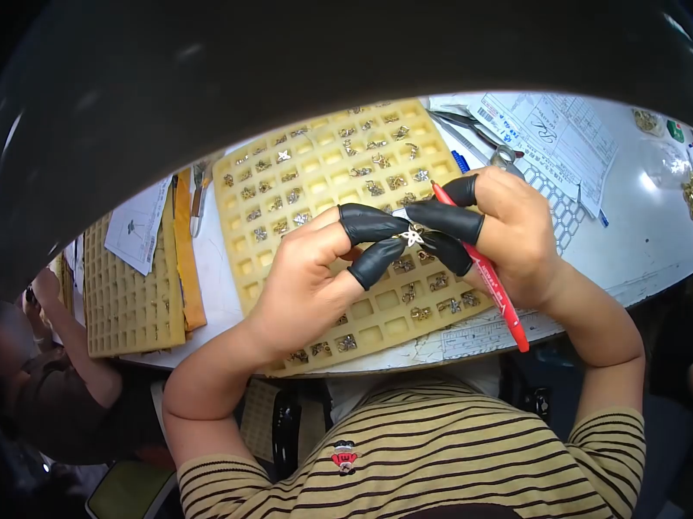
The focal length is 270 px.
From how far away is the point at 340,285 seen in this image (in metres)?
0.160

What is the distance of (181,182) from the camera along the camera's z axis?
281 mm

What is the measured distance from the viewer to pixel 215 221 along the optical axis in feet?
0.968

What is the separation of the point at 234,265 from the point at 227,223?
0.164ft

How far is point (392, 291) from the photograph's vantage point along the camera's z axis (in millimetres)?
241

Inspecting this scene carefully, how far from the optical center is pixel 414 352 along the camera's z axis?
0.242 m

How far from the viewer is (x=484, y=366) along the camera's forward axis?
1.496ft

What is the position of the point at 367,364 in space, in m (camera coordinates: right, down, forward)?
(0.020, 0.104, 0.248)

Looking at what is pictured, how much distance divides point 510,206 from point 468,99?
7.68 inches

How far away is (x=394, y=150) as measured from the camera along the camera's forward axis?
25.4 cm

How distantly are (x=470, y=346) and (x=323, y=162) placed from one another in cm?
24.2

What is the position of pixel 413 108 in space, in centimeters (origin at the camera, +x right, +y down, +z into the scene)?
(7.4, -17.4, 26.2)

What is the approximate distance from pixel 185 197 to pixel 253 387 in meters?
0.538

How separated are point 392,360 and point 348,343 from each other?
4.7cm

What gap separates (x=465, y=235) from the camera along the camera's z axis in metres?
0.132

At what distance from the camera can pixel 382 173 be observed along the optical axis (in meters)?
0.256

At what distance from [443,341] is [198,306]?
0.266 metres

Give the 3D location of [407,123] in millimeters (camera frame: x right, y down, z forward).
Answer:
(66, -152, 262)
